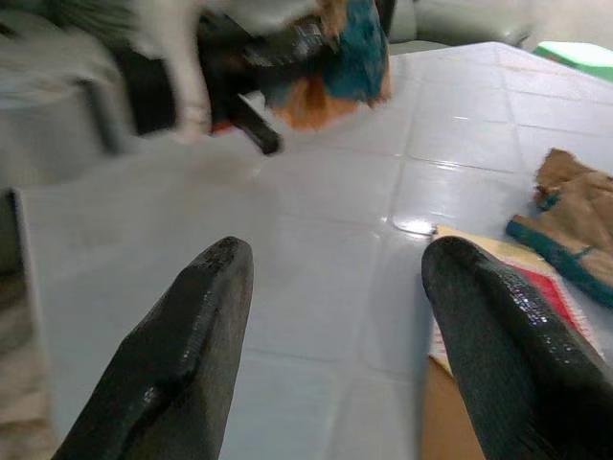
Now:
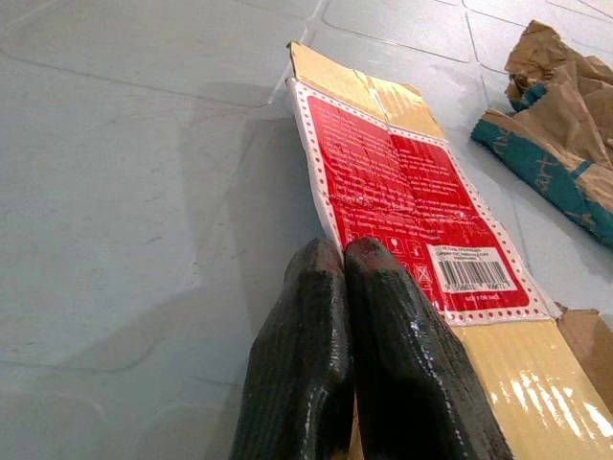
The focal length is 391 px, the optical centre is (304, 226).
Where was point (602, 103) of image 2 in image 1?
[603, 206]
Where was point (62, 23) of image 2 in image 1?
[267, 181]
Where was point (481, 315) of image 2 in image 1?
hidden
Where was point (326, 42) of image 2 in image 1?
[409, 171]
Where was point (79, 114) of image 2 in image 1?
[287, 233]
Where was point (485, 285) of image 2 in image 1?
hidden
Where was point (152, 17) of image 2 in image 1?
[309, 169]
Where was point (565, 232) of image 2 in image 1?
[572, 293]
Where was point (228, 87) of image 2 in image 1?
[355, 210]
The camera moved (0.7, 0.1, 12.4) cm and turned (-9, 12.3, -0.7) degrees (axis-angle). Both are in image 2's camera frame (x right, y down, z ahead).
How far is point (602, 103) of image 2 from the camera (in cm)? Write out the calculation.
Same point in image 1: (603, 206)
Lens distortion: small
With the camera's turn undone = (603, 206) rotated by (9, -12.3, 0.7) degrees = (492, 152)
Parallax in x = 492 - 602 = -110 px
Pixels from centre = 492 - 304 = 188 px
Depth = (focal length * move right - pixels from centre * move ahead) / parallax = (391 * 0.7 - 188 * 12.4) / (-110) = (273.7 - 2331.2) / (-110) = -2057.5 / (-110) = 18.7 cm
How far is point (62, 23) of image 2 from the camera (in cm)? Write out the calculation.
Same point in image 1: (267, 181)
Lens distortion: small
With the camera's turn undone = (267, 181) rotated by (9, -12.3, 0.7) degrees = (177, 112)
Parallax in x = 177 - 62 = 115 px
Pixels from centre = 177 - 304 = -127 px
Depth = (focal length * move right - pixels from centre * move ahead) / parallax = (391 * 0.7 - (-127) * 12.4) / 115 = (273.7 - (-1574.8)) / 115 = 1848.5 / 115 = 16.1 cm
